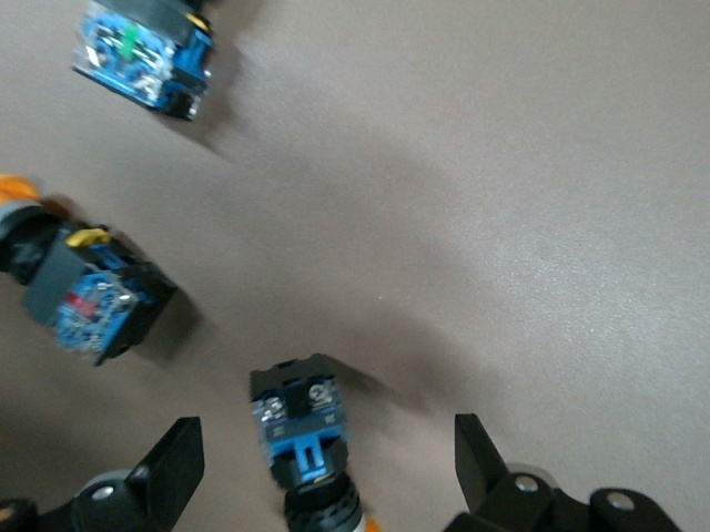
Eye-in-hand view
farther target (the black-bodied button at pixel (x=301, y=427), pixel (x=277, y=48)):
Pixel (x=277, y=48)
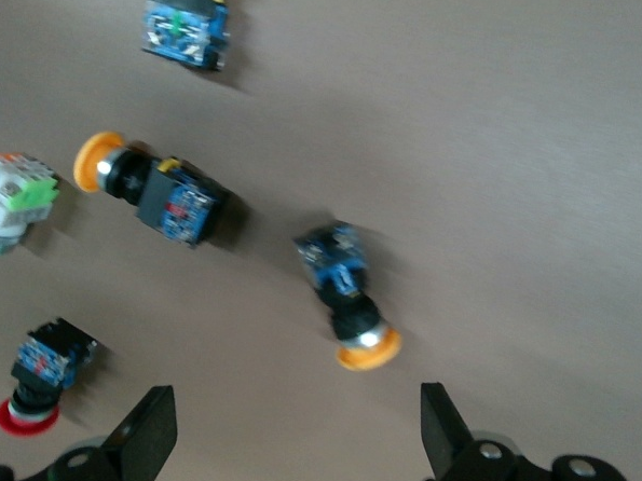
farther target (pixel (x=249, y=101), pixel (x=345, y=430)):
Pixel (x=345, y=430)
